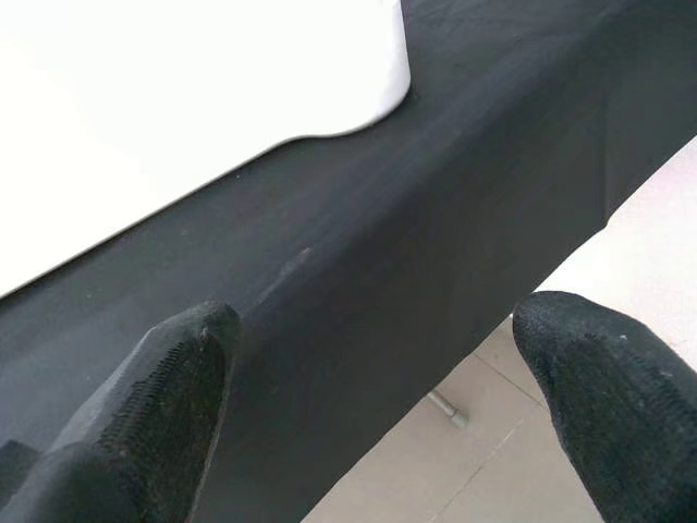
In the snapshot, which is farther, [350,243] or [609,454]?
[350,243]

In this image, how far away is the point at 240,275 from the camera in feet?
0.498

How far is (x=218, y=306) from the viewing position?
3.70 inches

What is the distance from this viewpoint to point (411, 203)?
161 mm

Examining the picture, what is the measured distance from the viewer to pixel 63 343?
6.07 inches

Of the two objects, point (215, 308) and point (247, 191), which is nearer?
point (215, 308)

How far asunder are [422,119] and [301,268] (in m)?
0.084

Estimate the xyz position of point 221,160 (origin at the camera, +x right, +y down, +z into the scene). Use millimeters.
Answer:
(-56, -45, 186)

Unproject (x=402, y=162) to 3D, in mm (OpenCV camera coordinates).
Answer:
(19, -39, 167)

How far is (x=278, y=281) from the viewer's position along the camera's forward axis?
145 millimetres

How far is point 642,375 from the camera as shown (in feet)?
0.213

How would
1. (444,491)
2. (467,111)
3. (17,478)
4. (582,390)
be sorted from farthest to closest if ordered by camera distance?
(444,491), (467,111), (582,390), (17,478)

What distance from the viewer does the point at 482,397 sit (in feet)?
2.788

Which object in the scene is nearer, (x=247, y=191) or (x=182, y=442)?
(x=182, y=442)

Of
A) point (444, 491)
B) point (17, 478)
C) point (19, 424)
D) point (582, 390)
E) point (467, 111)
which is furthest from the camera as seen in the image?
point (444, 491)

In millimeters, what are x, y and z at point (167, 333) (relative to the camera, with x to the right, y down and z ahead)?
(-33, 12, 78)

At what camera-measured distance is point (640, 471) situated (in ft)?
0.211

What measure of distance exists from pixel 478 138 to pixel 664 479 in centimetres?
13.7

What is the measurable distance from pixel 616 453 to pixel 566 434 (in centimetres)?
1.2

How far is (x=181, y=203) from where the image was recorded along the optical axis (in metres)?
0.188

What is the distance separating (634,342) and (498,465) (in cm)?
80.3

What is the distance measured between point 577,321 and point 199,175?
0.158 metres

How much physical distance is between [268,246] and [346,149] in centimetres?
5.5
